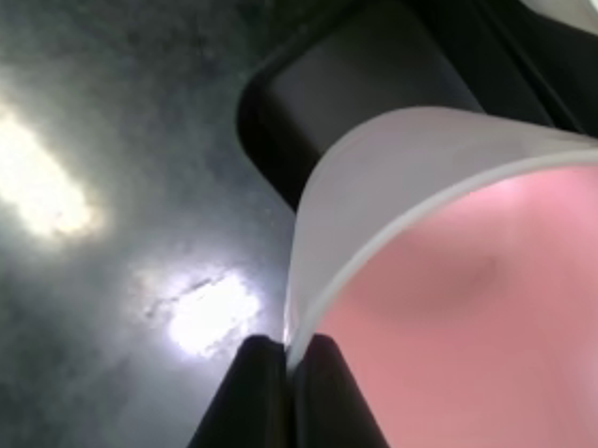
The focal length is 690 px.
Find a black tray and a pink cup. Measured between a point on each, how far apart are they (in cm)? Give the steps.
Black tray: at (404, 50), depth ≈ 26.3 cm
Pink cup: at (575, 304), depth ≈ 14.6 cm
Gap across the image ≈ 7.5 cm
Depth gap = 26.3 - 14.6 = 11.7 cm
Total distance = √(gap across the image² + depth gap²) = √(7.5² + 11.7²) = 13.9 cm
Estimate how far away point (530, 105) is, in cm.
26.7
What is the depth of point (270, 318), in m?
0.28
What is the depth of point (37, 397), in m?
0.28
